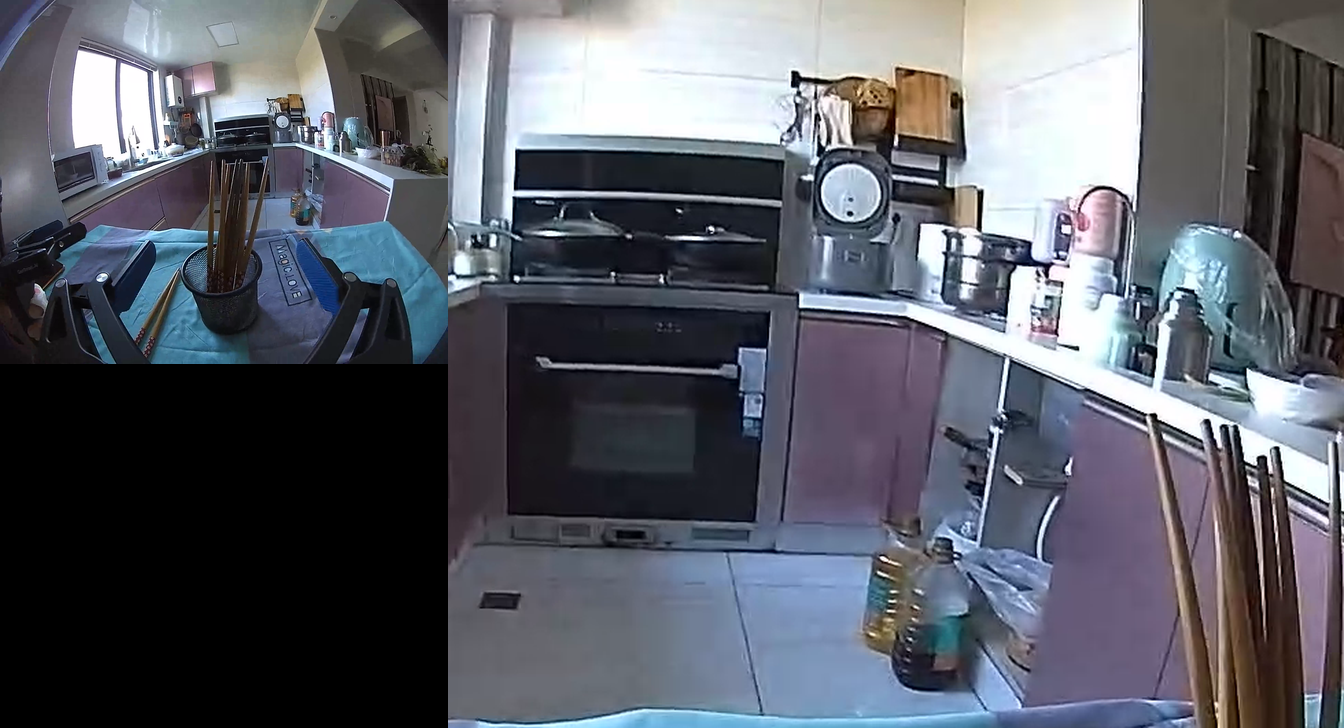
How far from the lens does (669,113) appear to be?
110.14 inches

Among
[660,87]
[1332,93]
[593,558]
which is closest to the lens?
[593,558]

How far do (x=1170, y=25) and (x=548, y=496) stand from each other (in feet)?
7.111

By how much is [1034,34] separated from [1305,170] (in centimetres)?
176.4

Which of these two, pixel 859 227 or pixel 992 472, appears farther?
pixel 859 227

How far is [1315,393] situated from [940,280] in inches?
61.33

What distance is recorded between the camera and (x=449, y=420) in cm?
199.6

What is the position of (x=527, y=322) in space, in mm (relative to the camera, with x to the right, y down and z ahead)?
(-1043, -146, 2262)

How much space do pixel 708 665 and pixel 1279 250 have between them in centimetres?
305.1

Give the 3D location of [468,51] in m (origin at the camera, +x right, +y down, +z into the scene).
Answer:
(-1.394, -1.153, 2.523)

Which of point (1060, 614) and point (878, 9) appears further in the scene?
point (878, 9)

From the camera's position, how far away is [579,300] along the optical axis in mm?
2300

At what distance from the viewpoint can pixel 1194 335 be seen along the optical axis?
4.852 ft

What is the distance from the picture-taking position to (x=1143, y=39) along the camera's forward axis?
6.115 ft

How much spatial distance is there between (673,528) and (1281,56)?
329.3 cm

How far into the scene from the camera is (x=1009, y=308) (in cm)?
221.2

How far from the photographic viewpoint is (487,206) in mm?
2648

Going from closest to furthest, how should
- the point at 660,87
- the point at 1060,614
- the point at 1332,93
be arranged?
the point at 1060,614 < the point at 660,87 < the point at 1332,93

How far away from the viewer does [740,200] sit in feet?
8.990

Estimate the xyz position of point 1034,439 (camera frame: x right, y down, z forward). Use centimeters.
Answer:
(30.7, 15.6, 184.9)

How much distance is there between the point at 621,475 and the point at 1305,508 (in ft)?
6.550

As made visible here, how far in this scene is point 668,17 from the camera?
107.92 inches

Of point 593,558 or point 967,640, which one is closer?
point 967,640
